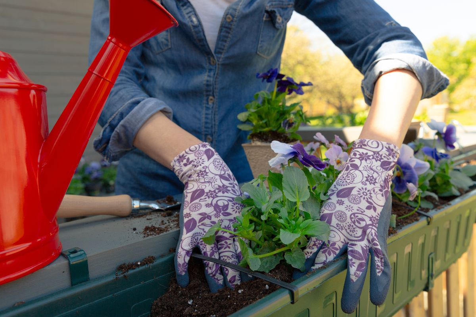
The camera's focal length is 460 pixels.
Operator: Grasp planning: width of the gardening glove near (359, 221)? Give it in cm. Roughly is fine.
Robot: about 9 centimeters
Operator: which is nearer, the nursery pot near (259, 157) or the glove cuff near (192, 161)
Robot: the glove cuff
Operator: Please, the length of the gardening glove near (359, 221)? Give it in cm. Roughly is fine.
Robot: about 22 centimeters
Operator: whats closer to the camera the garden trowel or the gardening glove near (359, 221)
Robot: the gardening glove
